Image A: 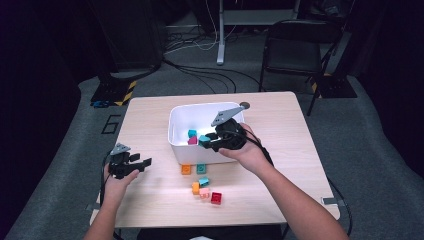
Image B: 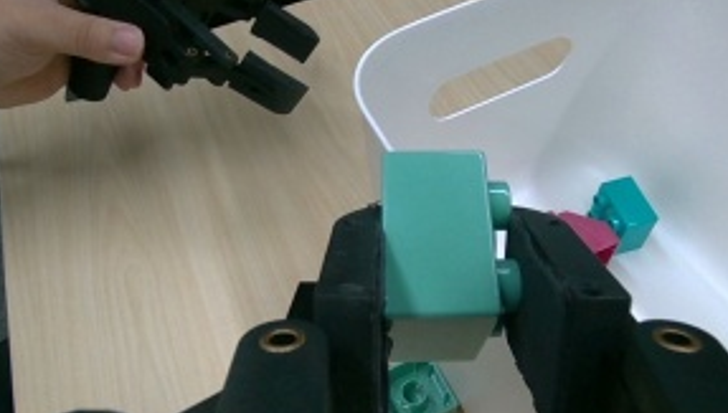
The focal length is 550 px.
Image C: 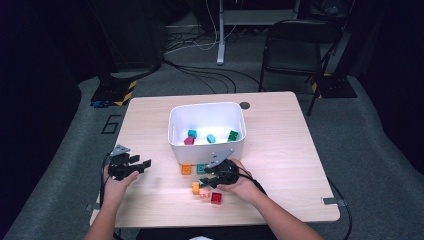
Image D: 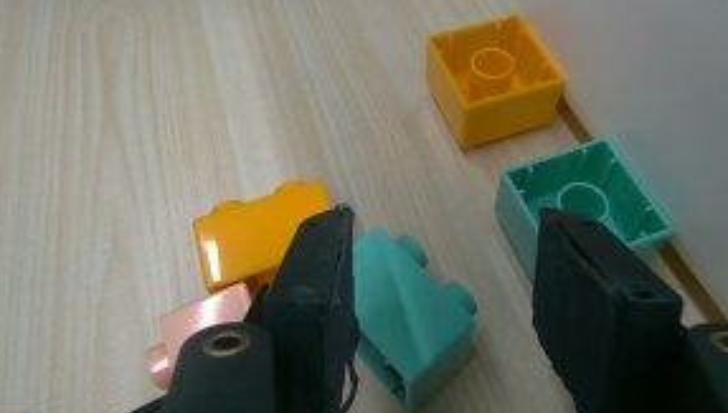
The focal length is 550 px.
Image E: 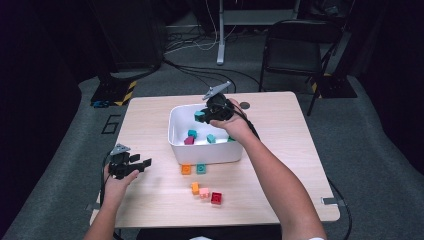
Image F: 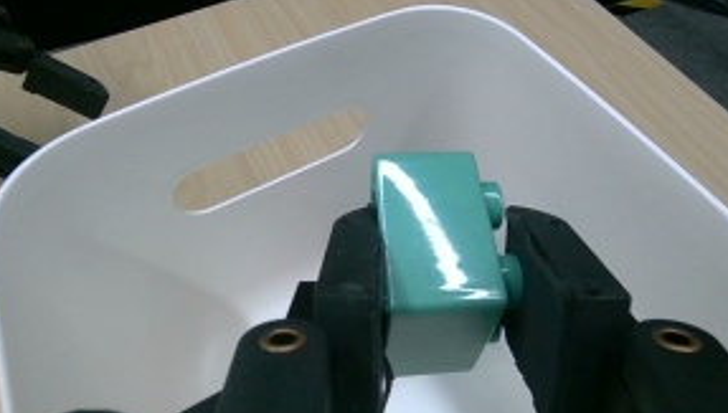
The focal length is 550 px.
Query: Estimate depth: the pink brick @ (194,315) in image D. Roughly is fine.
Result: The z-distance from the camera to the pink brick @ (194,315) in image D is 12 centimeters.
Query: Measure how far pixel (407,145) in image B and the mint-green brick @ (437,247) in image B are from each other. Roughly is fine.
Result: The distance of pixel (407,145) in image B from the mint-green brick @ (437,247) in image B is about 18 centimeters.
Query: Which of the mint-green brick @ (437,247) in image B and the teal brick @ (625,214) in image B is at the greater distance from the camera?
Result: Seen from the camera, of the mint-green brick @ (437,247) in image B and the teal brick @ (625,214) in image B the further one is the teal brick.
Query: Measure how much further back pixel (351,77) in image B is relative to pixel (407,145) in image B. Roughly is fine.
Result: Measured from the camera, pixel (351,77) in image B sits behind pixel (407,145) in image B by 16 centimeters.
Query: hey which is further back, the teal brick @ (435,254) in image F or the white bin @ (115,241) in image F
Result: Comparing the teal brick @ (435,254) in image F with the white bin @ (115,241) in image F, the object at greater depth is the white bin.
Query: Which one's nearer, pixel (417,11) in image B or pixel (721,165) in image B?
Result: Checking pixel (417,11) in image B against pixel (721,165) in image B, the one with less depth is pixel (721,165) in image B.
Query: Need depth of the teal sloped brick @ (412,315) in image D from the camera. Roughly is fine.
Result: The z-distance from the camera to the teal sloped brick @ (412,315) in image D is 11 centimeters.
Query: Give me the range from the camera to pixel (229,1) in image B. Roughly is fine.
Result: By my estimate, pixel (229,1) in image B is 34 centimeters from the camera.
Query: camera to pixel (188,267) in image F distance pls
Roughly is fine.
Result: Pixel (188,267) in image F has a depth from the camera of 24 centimeters.
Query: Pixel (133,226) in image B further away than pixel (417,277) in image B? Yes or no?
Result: yes
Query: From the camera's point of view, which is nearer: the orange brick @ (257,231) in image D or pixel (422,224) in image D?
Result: Of the two, the orange brick @ (257,231) in image D and pixel (422,224) in image D, the one nearest the camera is the orange brick @ (257,231) in image D.
